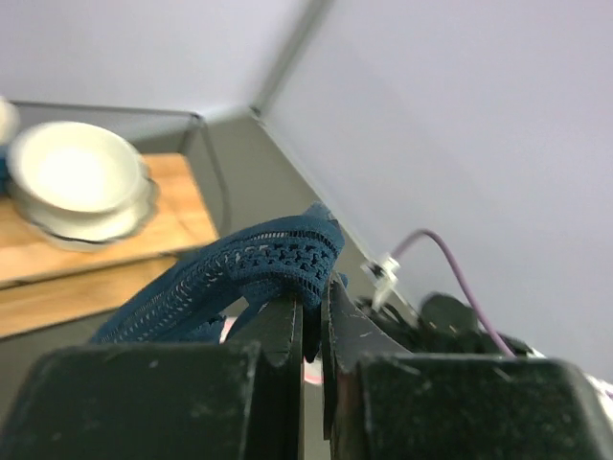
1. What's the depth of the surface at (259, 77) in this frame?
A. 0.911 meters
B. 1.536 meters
A
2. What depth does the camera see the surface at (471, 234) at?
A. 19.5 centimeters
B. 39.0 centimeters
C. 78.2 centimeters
C
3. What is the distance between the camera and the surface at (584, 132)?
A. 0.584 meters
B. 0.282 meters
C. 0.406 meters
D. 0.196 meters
A
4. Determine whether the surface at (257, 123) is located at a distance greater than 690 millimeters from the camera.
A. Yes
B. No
A
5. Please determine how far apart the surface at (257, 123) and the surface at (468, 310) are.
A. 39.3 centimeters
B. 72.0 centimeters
B
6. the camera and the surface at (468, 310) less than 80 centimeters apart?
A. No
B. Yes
B
